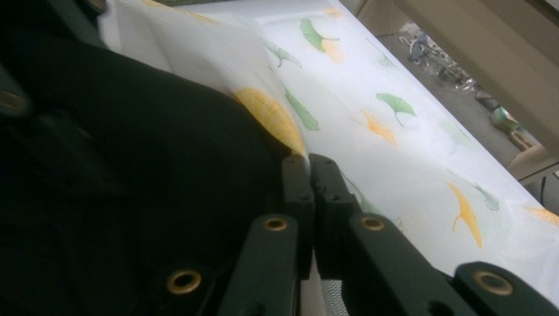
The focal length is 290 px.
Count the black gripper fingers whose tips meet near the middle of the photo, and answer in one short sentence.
There are two gripper fingers meeting there.
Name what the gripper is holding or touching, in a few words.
white fabric with a leaf print
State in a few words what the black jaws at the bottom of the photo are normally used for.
grasping and holding objects
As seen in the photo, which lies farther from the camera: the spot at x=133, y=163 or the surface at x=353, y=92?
the surface at x=353, y=92
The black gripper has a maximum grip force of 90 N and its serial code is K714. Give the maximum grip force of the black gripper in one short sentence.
The black gripper's maximum grip force is 90 N.
